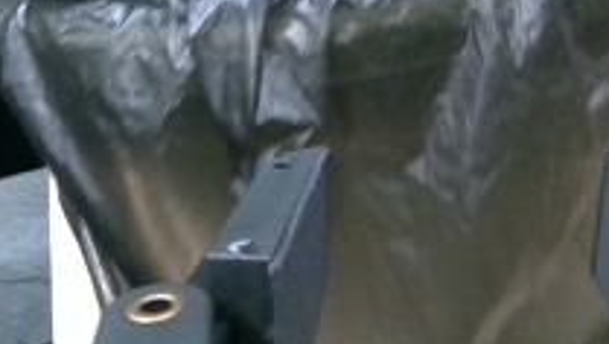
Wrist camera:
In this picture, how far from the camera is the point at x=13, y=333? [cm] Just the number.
135.3

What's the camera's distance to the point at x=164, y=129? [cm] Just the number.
12.5

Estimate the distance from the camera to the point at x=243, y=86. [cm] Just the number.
12.1

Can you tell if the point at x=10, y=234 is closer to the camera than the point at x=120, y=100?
no

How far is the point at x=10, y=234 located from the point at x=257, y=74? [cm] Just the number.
163.7

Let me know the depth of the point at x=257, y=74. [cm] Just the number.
12.0

